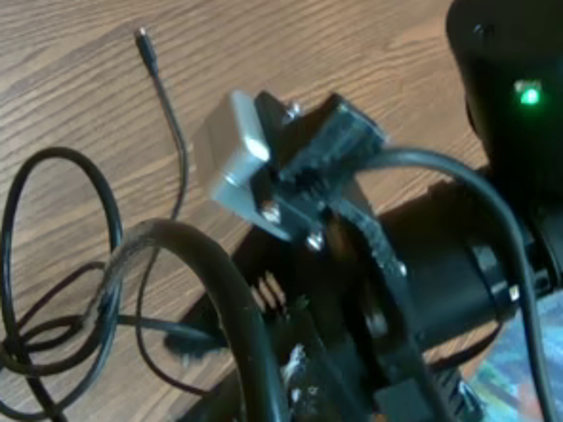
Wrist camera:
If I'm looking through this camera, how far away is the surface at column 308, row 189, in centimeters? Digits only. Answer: 19.3
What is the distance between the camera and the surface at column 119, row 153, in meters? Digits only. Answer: 0.512
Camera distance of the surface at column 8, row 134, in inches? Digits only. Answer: 17.8
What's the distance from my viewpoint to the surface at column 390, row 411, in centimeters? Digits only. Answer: 22.5
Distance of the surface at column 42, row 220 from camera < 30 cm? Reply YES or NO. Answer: NO
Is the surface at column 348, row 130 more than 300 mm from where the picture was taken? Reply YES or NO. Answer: NO
